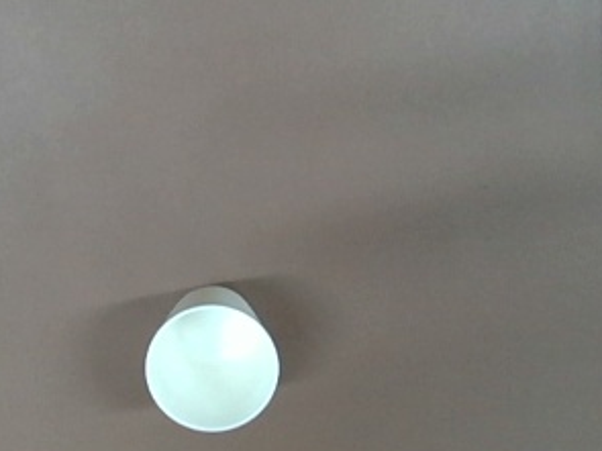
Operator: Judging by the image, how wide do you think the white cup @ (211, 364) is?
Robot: 7.6 centimetres wide.
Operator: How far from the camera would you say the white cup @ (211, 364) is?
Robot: Somewhere near 46.2 centimetres.
